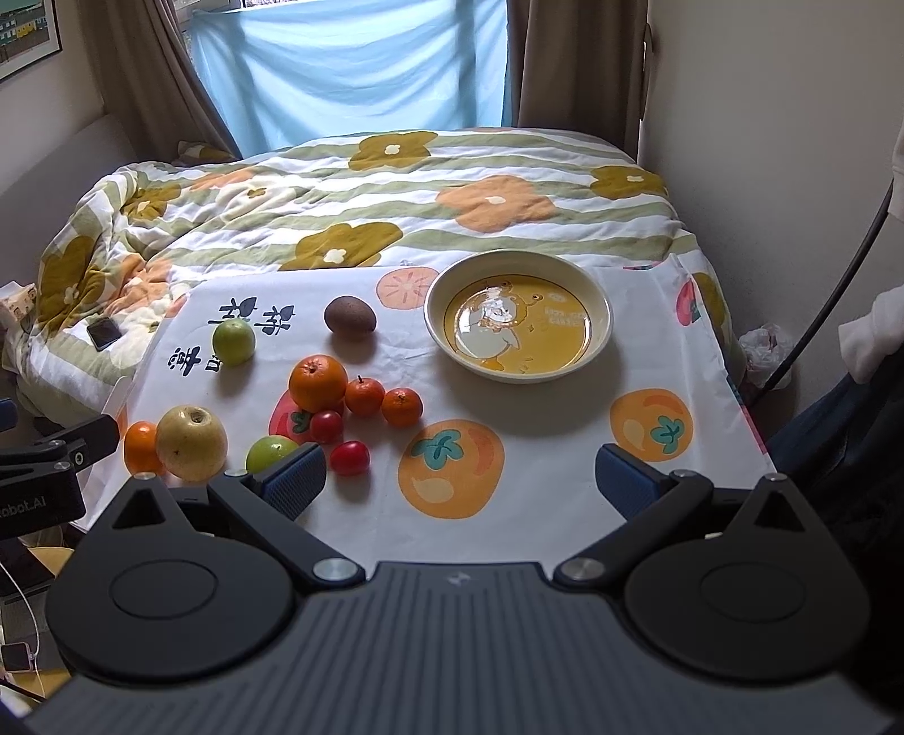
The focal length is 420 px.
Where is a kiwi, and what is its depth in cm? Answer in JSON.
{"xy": [350, 317], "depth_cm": 44.3}
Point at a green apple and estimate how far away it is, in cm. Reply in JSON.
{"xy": [233, 338], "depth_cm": 41.9}
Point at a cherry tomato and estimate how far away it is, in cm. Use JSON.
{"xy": [350, 458], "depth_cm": 33.9}
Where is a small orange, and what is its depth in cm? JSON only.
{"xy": [318, 379], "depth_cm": 37.3}
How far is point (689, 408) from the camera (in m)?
0.38
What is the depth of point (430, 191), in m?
1.04
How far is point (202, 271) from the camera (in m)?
0.91
